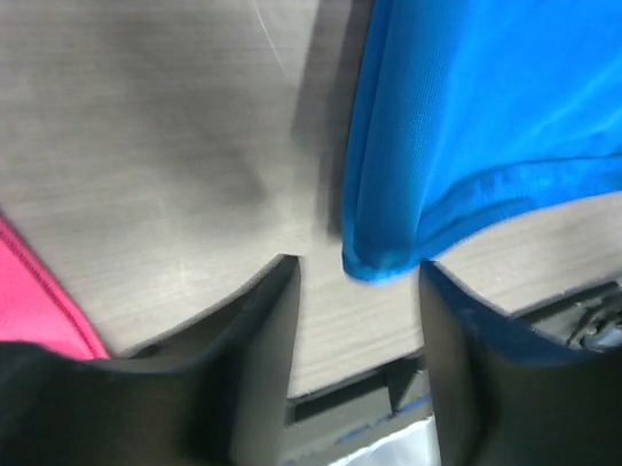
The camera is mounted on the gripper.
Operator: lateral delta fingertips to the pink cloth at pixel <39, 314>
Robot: 9.1 cm to the left
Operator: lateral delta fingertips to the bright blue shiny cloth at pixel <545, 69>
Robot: 7.1 cm to the right
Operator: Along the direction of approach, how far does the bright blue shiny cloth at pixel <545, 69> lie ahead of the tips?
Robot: Around 6.7 cm
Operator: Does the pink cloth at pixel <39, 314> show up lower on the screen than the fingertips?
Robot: Yes
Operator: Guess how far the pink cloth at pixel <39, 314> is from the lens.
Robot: Around 12.7 cm
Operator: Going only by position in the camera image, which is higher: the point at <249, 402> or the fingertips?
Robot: The fingertips
